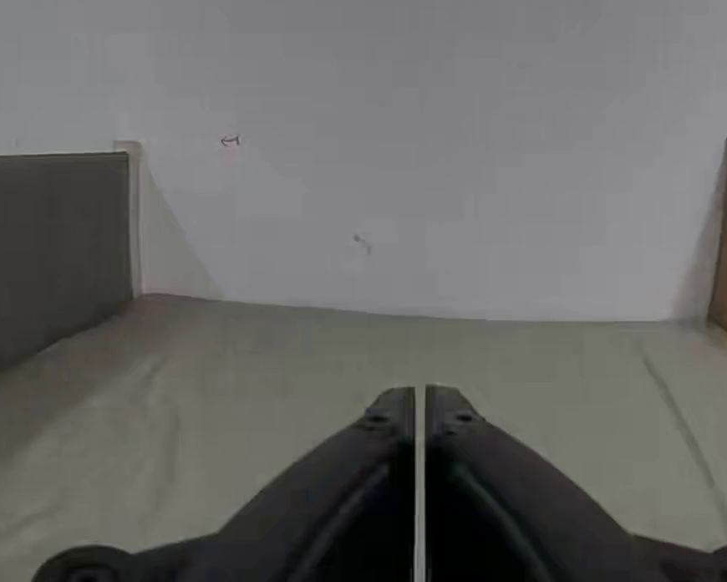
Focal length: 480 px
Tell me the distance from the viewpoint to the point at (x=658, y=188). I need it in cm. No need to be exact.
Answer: 98
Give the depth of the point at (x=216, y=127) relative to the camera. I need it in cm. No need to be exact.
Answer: 106
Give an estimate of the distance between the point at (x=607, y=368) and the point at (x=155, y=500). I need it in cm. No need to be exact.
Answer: 77
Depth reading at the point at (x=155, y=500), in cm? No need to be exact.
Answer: 48
